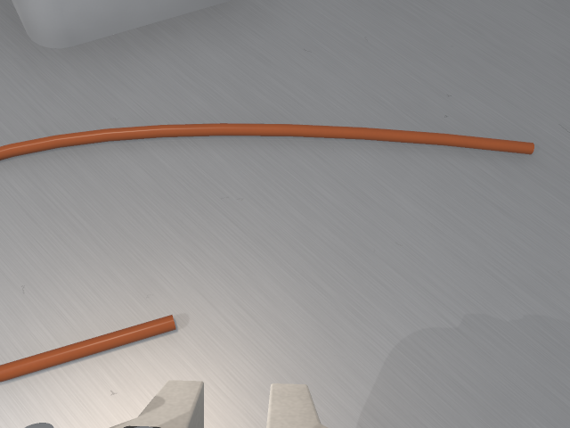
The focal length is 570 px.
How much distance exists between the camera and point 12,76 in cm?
27.1

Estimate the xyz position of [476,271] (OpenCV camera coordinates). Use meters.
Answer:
(0.080, 0.024, 0.236)

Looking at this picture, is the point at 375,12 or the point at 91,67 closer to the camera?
the point at 91,67

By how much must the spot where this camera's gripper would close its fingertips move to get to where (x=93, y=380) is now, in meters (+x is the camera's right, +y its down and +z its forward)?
(-0.059, 0.020, 0.094)

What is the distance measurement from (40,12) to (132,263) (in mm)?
132

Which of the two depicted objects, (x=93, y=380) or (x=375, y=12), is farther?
(x=375, y=12)

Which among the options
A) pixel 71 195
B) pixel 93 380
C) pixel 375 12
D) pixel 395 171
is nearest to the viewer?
pixel 93 380

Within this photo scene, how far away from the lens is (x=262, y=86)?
28.1cm

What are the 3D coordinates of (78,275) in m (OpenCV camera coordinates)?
(-0.080, 0.024, 0.221)

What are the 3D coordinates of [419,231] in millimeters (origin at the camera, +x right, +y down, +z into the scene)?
(58, 7, 244)

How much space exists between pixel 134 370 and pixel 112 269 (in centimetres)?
4.2

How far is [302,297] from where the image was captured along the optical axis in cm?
22.4

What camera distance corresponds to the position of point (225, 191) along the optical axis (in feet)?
0.811

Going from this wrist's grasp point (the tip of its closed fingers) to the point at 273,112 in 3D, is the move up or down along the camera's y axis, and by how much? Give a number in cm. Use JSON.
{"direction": "up", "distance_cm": 8.7}

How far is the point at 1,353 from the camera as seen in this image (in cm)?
20.3

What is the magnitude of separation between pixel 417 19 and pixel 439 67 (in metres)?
0.038

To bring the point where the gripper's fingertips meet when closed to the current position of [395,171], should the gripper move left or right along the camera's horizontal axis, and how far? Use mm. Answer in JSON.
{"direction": "right", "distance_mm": 60}

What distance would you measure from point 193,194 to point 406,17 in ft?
0.542

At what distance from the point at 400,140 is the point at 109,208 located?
5.30 inches

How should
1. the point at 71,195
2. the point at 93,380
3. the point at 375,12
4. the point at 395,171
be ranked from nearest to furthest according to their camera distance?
1. the point at 93,380
2. the point at 71,195
3. the point at 395,171
4. the point at 375,12

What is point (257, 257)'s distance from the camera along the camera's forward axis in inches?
9.12

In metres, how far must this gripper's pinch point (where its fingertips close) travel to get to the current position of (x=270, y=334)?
0.109

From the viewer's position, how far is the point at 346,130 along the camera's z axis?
0.864ft

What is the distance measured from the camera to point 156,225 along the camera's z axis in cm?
23.6

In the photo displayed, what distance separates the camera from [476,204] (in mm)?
254

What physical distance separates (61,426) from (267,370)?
0.073 metres

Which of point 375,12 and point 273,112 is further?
point 375,12
